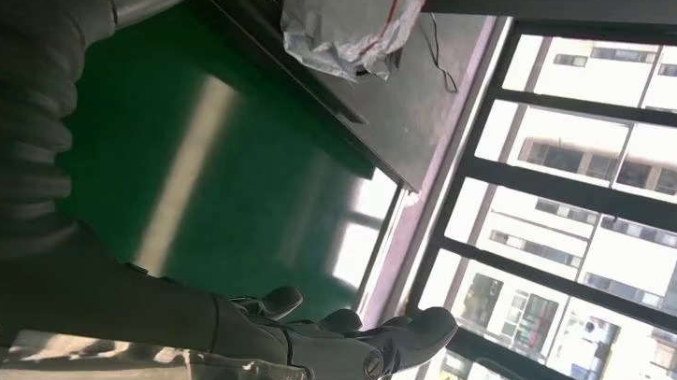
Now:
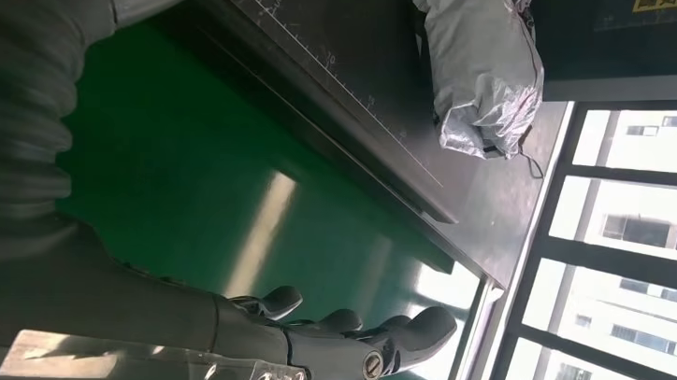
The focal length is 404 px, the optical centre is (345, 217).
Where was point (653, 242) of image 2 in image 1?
[567, 167]
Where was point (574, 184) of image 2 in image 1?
[502, 108]
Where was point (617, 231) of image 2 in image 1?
[539, 156]
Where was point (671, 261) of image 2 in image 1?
[575, 182]
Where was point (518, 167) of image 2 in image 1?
[433, 79]
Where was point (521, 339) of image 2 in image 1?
[442, 250]
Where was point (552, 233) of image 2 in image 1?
[477, 154]
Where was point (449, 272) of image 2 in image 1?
[370, 177]
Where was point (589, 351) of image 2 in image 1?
[501, 261]
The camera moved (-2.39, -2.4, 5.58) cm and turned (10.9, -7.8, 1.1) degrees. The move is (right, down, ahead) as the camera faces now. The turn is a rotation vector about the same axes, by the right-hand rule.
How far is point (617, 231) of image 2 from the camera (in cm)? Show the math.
Same point in image 1: (539, 156)
Lens distortion: small
With the camera's turn undone = (539, 156) rotated by (-10.9, 7.8, -1.1) degrees = (608, 227)
Disparity in x = 608 − 617 = -9 px, too small to triangulate
Depth ≈ 178.3 cm
